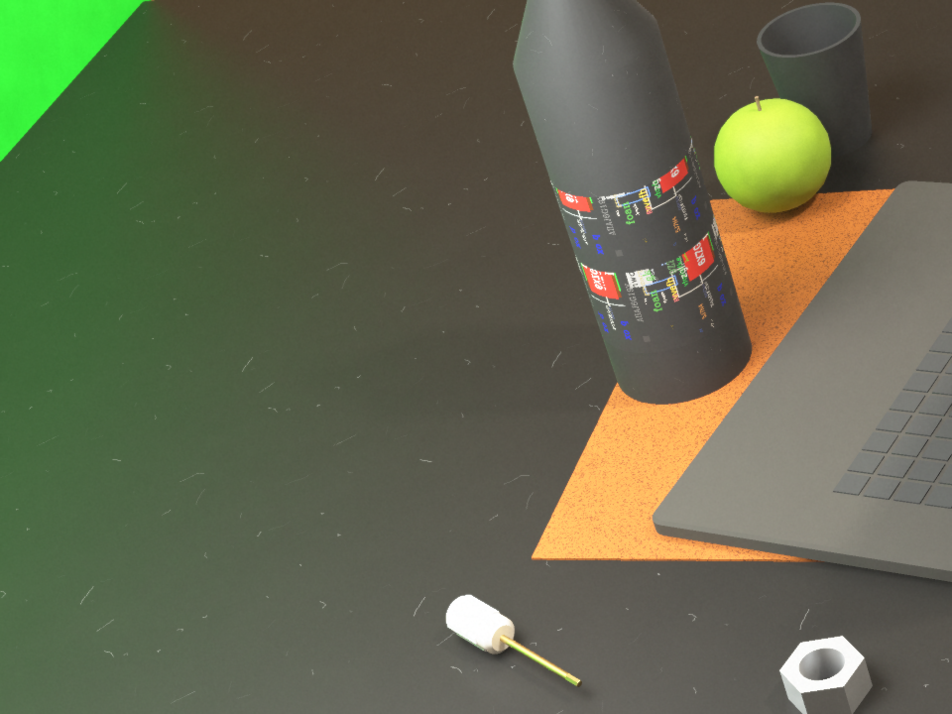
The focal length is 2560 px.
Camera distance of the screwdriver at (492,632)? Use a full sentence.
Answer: Seen from the camera, the screwdriver at (492,632) lies at a depth of 143 cm.
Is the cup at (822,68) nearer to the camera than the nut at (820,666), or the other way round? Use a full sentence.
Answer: Between the cup at (822,68) and the nut at (820,666), the nearer to the camera turns out to be the nut.
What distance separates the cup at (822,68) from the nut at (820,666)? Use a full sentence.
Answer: The Euclidean distance from the cup at (822,68) to the nut at (820,666) measures 52 cm.
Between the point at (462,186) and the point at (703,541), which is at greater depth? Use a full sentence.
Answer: Between the point at (703,541) and the point at (462,186), the one that lies farther from the camera is the point at (462,186).
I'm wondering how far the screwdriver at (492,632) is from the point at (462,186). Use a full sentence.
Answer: The distance separating the point at (462,186) and the screwdriver at (492,632) is roughly 54 cm.
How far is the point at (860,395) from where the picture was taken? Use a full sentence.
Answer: The z-distance from the camera to the point at (860,395) is 151 cm.
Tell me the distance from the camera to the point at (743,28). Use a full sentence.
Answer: As far as I can tell, the point at (743,28) is 196 cm from the camera.
